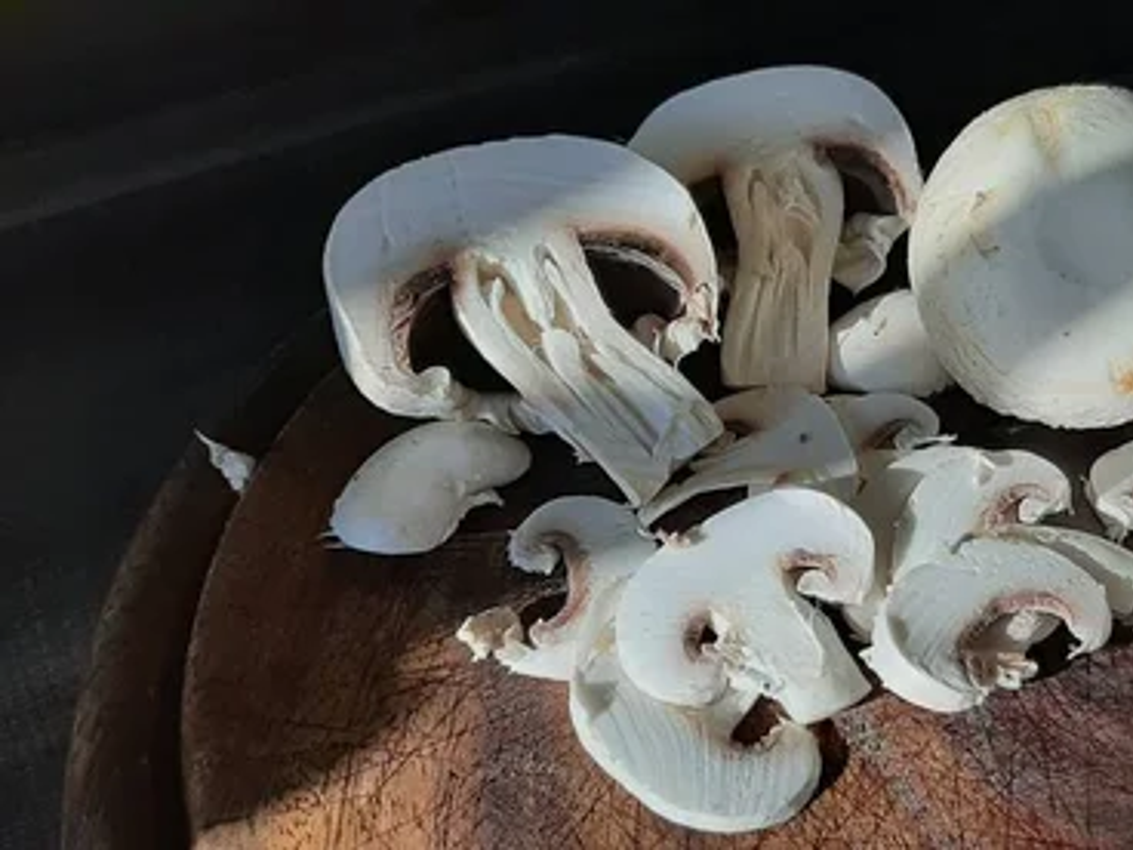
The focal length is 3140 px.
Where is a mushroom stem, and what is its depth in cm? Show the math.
Location: (577, 358)
Endpoints: (475, 250), (675, 463)
Size in the image = sqrt((675 - 475)^2 + (463 - 250)^2) = 292 px
True size: about 5.5 cm
Depth = focal length * true size / size in the image = 3140 * 5.5 / 292 = 59.1 cm
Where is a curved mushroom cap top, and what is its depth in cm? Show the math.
Location: (478, 217)
Endpoints: (327, 297), (678, 183)
Size in the image = sqrt((678 - 327)^2 + (297 - 183)^2) = 369 px
True size: about 6.9 cm
Depth = focal length * true size / size in the image = 3140 * 6.9 / 369 = 58.7 cm
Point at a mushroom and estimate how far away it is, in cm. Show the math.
Location: (531, 297)
Endpoints: (340, 210), (715, 417)
Size in the image = sqrt((715 - 340)^2 + (417 - 210)^2) = 428 px
True size: about 8.1 cm
Depth = focal length * true size / size in the image = 3140 * 8.1 / 428 = 59.4 cm
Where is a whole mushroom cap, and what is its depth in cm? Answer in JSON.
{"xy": [1082, 257], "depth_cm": 55.7}
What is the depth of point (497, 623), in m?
0.566
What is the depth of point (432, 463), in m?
0.585
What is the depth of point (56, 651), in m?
0.638
